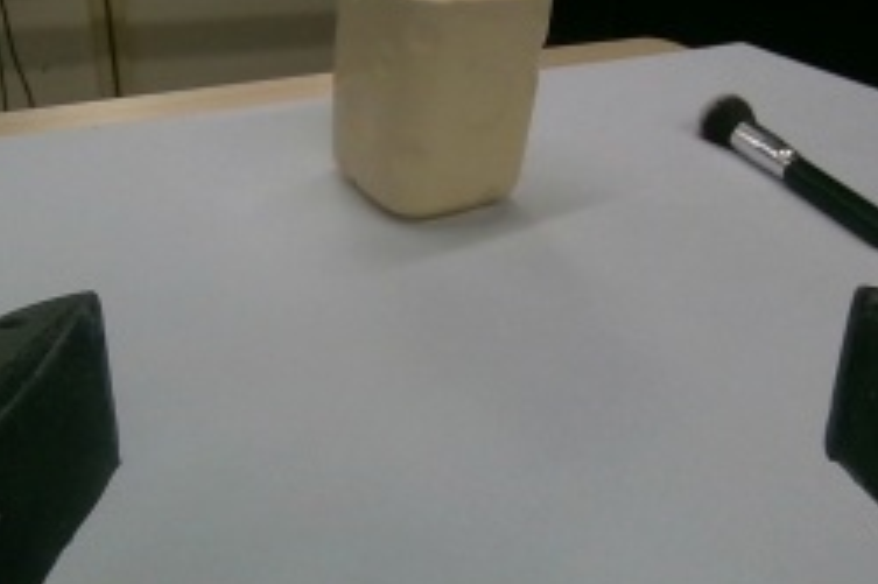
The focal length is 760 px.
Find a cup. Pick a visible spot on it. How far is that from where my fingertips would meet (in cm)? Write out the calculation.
Where the fingertips would meet: at (461, 319), depth ≈ 11.4 cm
Cup: at (442, 15), depth ≈ 31.6 cm
Forward = object depth − fingertip depth = 31.6 − 11.4 = 20.2 cm
Right of the fingertips ≈ 0.9 cm
Down from the fingertips ≈ -11.3 cm
Straight-line distance = √(forward² + right² + down²) = √(20.2² + 0.9² + (-11.3)²) = 23.2 cm
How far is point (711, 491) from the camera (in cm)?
24.0
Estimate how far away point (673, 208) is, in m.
0.412
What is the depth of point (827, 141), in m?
0.518
